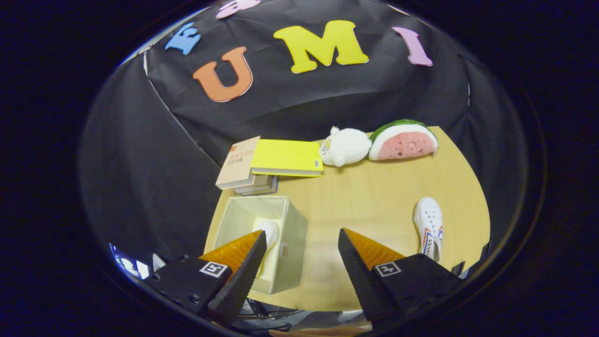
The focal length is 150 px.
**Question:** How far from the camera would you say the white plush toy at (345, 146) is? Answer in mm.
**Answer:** 492

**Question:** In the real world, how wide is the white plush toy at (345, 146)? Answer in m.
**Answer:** 0.178

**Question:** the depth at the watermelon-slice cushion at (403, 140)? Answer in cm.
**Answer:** 42.0

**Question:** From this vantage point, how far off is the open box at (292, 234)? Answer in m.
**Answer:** 0.330

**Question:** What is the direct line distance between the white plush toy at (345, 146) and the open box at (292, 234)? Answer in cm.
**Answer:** 35.5

